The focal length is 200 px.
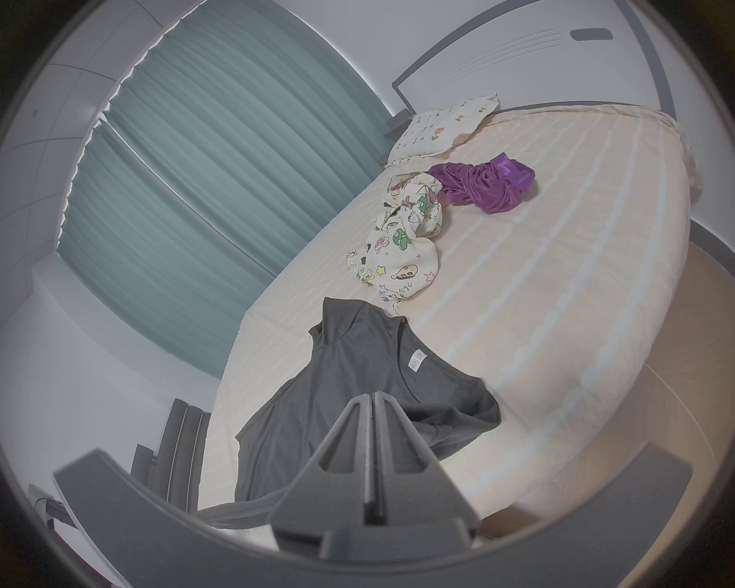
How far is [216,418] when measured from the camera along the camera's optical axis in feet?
2.195

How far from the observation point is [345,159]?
144.2 centimetres

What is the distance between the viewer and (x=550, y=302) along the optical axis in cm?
19.9

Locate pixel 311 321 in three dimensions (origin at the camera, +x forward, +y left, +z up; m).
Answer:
(0.591, 0.171, -0.085)

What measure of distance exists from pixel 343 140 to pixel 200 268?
1.693 metres

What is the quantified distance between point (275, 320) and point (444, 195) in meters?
0.796

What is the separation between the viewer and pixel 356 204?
3.727 ft

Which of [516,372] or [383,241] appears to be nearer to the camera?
[516,372]

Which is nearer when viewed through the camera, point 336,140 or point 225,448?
point 225,448

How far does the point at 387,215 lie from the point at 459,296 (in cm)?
27.6

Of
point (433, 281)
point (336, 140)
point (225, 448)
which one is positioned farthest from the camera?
point (336, 140)

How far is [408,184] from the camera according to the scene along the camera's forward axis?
416 mm

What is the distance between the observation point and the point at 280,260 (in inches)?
65.76

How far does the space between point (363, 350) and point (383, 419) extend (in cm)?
30.1

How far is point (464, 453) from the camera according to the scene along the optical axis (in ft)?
0.553

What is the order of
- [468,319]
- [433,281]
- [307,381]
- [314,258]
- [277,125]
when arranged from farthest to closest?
1. [277,125]
2. [314,258]
3. [307,381]
4. [433,281]
5. [468,319]

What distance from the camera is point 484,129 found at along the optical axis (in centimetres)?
64.2

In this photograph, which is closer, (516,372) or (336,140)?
(516,372)

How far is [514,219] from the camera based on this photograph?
307 mm

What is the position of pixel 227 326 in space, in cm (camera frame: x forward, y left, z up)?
(189.3, 153.3, -36.0)

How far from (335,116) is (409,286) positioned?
5.526 ft

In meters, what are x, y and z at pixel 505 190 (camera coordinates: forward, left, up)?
(0.315, -0.271, 0.204)

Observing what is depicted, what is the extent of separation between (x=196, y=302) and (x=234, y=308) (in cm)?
42.4
